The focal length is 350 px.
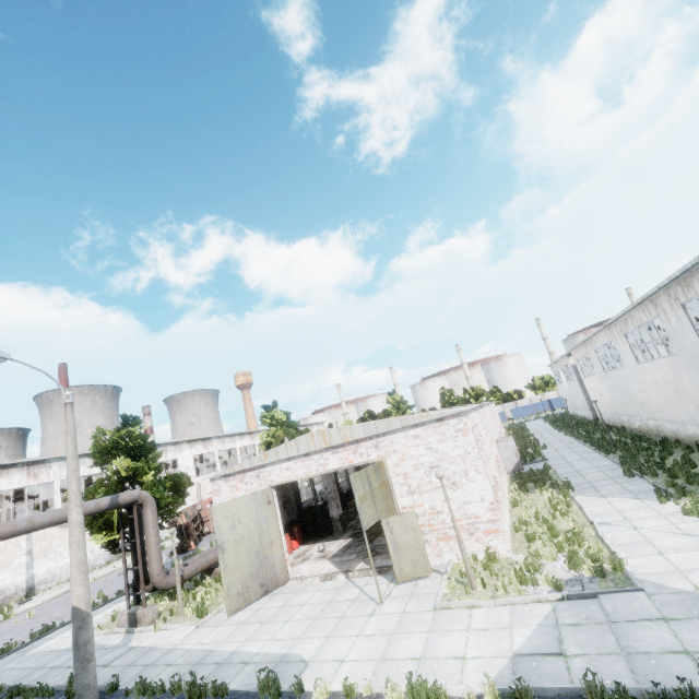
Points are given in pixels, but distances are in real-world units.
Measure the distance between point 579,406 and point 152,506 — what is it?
4784cm

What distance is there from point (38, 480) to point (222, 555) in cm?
2534

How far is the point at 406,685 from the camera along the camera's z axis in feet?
22.5

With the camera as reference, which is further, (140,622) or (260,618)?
(140,622)

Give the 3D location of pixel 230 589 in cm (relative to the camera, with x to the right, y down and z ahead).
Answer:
(-447, 905, 1319)

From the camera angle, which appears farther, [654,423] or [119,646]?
[654,423]

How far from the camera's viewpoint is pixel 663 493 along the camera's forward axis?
13.1 m

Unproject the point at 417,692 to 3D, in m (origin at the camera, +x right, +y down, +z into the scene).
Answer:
(1.32, 6.62, 6.74)

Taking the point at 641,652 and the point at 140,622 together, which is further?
the point at 140,622

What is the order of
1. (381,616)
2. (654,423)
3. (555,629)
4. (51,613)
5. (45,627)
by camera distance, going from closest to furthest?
1. (555,629)
2. (381,616)
3. (45,627)
4. (51,613)
5. (654,423)

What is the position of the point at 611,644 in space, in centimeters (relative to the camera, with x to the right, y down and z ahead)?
(514, 580, 687)

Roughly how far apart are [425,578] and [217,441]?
40243 millimetres

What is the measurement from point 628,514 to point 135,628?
19.3 metres

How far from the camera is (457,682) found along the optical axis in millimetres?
6973

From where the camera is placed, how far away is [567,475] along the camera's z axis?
1995 cm

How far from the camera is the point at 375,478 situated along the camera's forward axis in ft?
42.4

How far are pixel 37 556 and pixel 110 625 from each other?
696 inches

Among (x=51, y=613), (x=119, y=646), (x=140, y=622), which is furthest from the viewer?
(x=51, y=613)

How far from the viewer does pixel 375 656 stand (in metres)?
8.44

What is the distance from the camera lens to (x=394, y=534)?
12086mm

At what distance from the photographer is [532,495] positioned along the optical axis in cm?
1800

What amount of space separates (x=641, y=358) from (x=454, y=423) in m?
34.8

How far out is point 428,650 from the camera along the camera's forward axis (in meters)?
8.15
